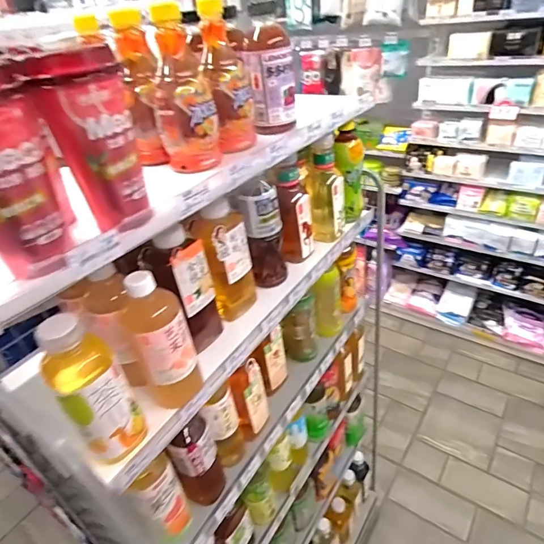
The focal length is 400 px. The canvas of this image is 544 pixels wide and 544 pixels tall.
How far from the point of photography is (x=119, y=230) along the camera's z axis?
1.245 feet

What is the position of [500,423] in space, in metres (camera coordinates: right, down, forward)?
(1.020, 0.676, 1.799)

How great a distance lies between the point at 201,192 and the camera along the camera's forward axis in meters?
0.452

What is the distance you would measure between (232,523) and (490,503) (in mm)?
1284

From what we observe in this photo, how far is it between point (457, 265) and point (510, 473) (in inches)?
37.92

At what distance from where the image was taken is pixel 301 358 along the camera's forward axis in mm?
858

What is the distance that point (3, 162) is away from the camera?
29.1 cm

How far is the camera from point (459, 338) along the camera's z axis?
2.187 meters

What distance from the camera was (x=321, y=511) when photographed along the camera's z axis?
3.696 ft

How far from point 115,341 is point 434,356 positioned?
1.982 metres

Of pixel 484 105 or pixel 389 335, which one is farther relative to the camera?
pixel 389 335

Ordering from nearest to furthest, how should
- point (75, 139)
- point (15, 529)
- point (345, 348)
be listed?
point (75, 139) < point (345, 348) < point (15, 529)

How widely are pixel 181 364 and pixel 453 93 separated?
69.69 inches

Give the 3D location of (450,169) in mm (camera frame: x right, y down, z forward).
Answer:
(819, -473, 1853)

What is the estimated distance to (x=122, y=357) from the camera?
0.504 metres

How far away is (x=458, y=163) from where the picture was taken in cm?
182.5

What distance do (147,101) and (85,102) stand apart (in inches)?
7.51

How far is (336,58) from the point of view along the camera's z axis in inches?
78.50

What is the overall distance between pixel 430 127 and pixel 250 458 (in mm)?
1680

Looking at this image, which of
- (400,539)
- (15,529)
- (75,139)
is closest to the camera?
(75,139)

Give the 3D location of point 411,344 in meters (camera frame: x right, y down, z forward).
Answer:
(0.753, 0.389, 2.174)

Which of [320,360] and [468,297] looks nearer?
[320,360]

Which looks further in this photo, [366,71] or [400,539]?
[366,71]
